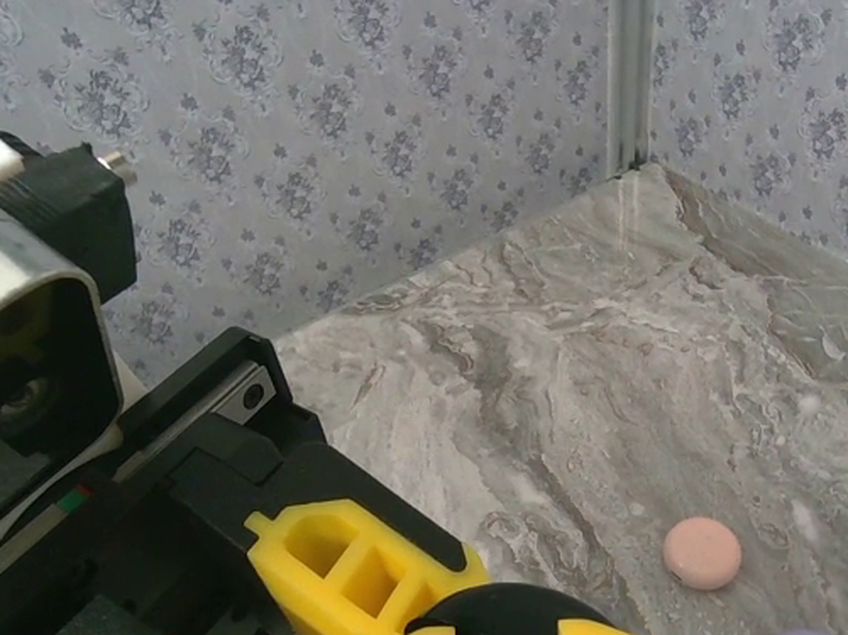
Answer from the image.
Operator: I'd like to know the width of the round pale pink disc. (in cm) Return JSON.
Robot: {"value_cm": 4.8}
